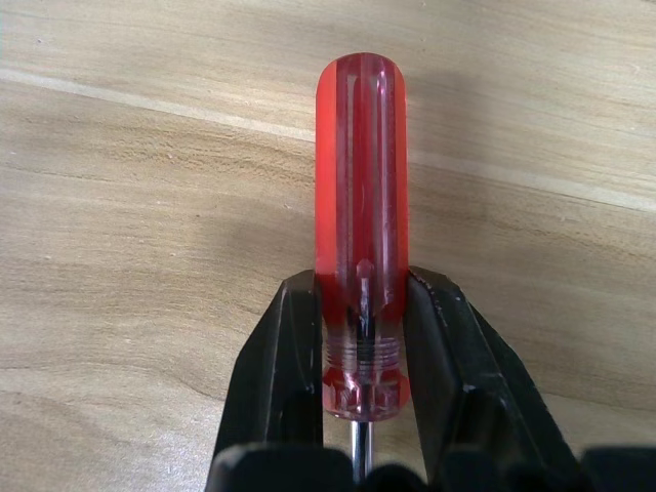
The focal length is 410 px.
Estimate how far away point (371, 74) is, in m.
0.093
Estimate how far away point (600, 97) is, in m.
0.132
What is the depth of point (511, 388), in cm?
6.4
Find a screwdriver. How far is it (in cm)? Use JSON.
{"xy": [361, 195], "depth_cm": 9.2}
